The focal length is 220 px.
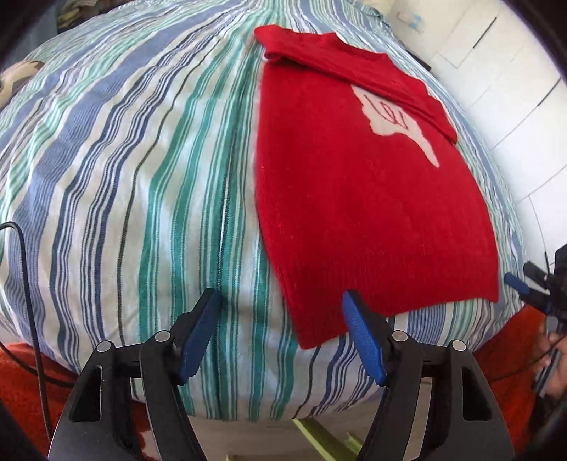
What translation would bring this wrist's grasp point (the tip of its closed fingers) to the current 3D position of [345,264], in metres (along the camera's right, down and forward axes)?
(0.042, -0.017, 0.003)

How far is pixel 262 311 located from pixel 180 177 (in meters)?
0.099

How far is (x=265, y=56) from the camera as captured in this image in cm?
20.7

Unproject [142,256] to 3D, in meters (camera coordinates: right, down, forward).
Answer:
(-0.079, 0.012, 0.109)

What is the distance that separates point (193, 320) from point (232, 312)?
43 mm

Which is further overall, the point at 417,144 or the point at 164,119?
the point at 417,144

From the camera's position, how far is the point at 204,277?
117mm

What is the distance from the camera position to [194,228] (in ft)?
0.406

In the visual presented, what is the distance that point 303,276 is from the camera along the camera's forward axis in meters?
0.126

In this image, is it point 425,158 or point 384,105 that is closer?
point 425,158

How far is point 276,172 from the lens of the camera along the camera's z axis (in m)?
0.141

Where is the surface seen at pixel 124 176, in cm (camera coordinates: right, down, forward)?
(-10.6, -4.1, 11.9)

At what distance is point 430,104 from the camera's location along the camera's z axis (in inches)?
12.25

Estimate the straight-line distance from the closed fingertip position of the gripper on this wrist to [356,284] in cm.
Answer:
4.9

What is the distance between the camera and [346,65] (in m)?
0.252

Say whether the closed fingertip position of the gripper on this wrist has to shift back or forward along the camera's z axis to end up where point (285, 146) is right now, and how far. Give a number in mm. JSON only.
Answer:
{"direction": "forward", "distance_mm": 22}

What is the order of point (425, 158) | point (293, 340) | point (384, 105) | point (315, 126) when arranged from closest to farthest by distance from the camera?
point (293, 340), point (315, 126), point (425, 158), point (384, 105)

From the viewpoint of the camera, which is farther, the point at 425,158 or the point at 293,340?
the point at 425,158

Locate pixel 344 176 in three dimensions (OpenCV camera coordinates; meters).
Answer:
(0.049, -0.045, 0.156)

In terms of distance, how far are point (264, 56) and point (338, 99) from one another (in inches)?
5.08

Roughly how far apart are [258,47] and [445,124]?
370 mm

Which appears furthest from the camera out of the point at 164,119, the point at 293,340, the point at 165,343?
the point at 164,119

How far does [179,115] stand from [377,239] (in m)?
0.185

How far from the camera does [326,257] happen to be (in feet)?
0.432

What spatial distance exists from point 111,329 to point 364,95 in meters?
0.352

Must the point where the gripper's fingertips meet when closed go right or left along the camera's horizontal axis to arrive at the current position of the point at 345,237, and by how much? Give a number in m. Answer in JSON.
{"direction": "right", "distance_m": 0.043}

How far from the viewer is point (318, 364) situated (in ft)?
0.424
